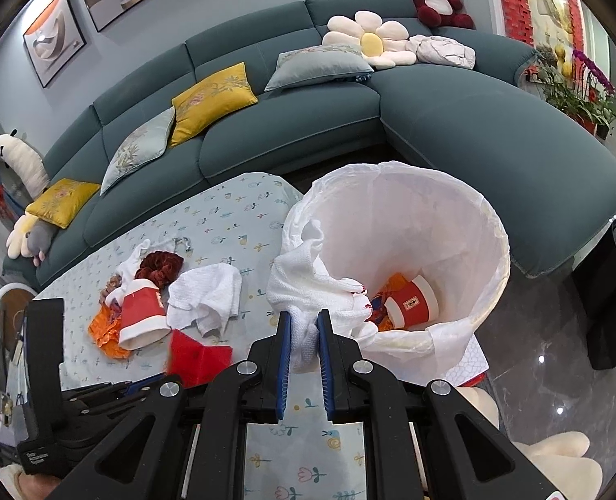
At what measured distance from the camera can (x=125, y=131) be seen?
107.0 centimetres

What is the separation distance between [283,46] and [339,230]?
1.251 m

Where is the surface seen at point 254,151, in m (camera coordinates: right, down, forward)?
(-0.181, -0.338, 0.804)

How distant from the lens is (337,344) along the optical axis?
0.092 metres

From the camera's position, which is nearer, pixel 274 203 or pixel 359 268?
pixel 274 203

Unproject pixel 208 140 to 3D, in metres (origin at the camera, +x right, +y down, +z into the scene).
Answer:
(-0.375, -0.419, 0.843)

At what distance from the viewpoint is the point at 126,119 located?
3.459 ft

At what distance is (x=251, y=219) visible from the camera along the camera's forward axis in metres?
0.373

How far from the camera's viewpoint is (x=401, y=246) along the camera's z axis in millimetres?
409

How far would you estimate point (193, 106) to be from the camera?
2.931ft

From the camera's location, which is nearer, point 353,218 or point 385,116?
point 353,218

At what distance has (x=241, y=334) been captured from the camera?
0.832 ft

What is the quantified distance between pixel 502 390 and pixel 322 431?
23.47 inches

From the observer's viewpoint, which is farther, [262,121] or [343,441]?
[262,121]

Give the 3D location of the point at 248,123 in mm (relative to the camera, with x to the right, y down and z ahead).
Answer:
(-211, -451, 807)

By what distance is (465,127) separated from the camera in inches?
18.38

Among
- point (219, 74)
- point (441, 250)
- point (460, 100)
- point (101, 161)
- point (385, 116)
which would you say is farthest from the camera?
point (101, 161)

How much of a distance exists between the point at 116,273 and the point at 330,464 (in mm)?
408

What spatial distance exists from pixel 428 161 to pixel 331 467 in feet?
2.167

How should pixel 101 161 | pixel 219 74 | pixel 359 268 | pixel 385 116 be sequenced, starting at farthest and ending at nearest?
1. pixel 101 161
2. pixel 219 74
3. pixel 385 116
4. pixel 359 268

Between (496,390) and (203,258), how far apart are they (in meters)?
0.731

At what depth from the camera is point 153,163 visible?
86.5 cm

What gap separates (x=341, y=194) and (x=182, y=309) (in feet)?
0.855
